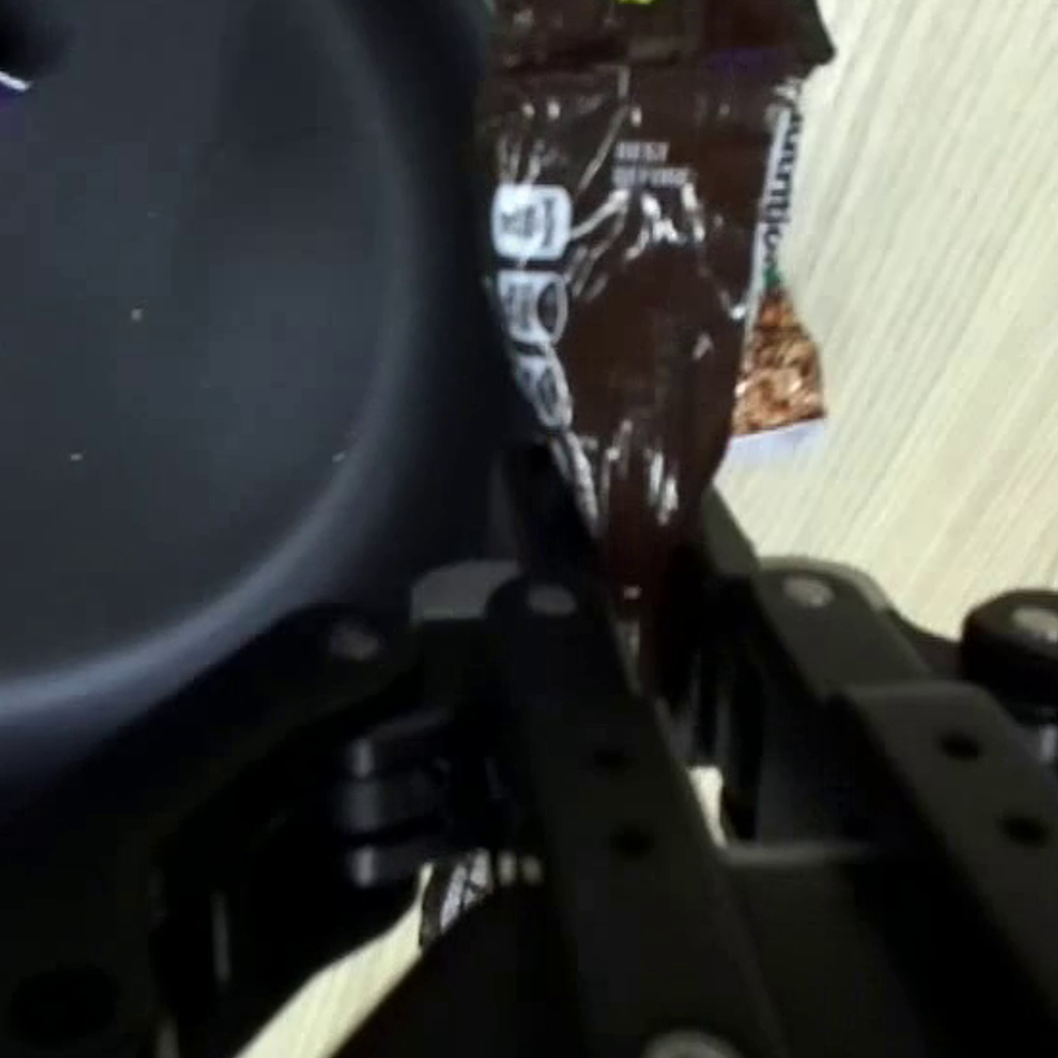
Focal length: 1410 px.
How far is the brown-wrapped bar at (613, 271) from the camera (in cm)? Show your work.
Physical size: about 2.6 cm
Edges: (493, 240), (755, 308)
Apparent size = sqrt((755 - 493)^2 + (308 - 240)^2) = 271 px
Depth = focal length * physical size / apparent size = 1410 * 2.6 / 271 = 13.5 cm
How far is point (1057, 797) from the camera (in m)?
0.095
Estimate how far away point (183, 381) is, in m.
0.298
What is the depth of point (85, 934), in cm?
9.0
